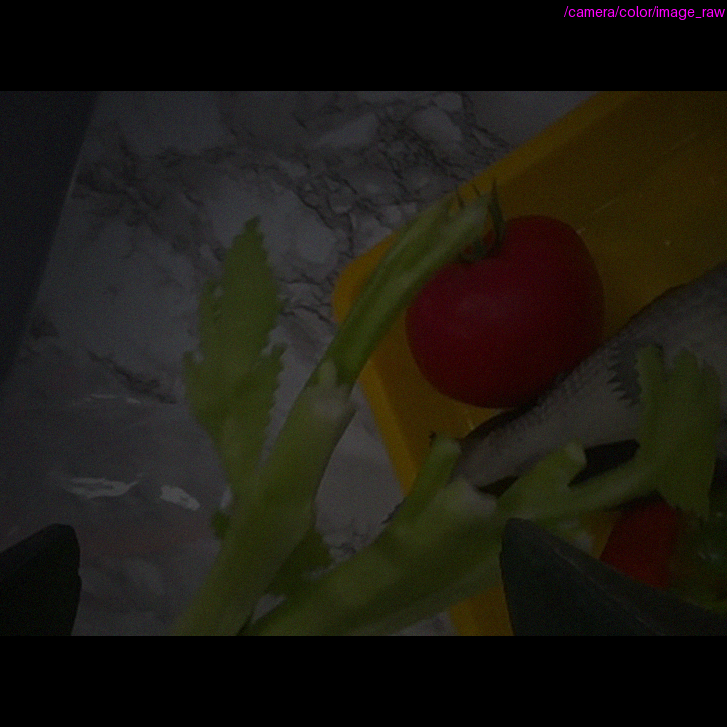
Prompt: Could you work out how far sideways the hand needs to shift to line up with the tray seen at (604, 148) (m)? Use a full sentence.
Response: Taken left-right from the claw, the tray seen at (604, 148) is located 0.12m right.

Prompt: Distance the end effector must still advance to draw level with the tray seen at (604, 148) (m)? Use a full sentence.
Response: In the gripper's forward direction, the gap from the tips to the tray seen at (604, 148) measures 0.19m.

